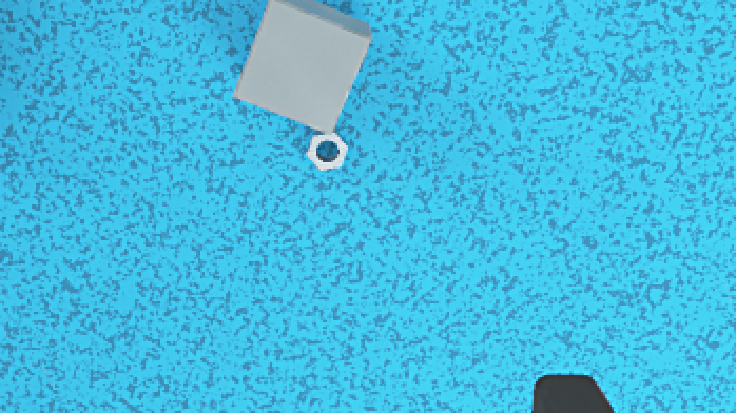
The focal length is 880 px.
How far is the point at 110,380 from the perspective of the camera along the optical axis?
43.0cm

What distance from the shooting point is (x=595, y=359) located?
0.436 metres

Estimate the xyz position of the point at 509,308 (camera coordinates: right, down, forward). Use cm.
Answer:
(6.7, 4.9, 42.5)

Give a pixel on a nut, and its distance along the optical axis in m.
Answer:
(330, 161), 0.389 m

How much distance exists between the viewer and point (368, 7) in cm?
37.4

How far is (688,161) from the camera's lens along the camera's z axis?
0.403m

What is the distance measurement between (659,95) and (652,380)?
0.470 ft

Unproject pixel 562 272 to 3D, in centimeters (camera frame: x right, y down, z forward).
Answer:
(9.1, 3.1, 41.9)

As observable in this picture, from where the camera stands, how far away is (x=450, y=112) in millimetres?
391

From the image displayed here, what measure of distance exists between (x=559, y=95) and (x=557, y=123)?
12 mm

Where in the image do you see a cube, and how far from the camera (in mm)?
[304, 60], 338 mm

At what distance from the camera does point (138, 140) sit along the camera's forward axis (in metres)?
0.390

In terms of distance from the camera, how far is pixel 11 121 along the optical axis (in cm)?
38.4

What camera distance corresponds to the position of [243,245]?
0.409 m
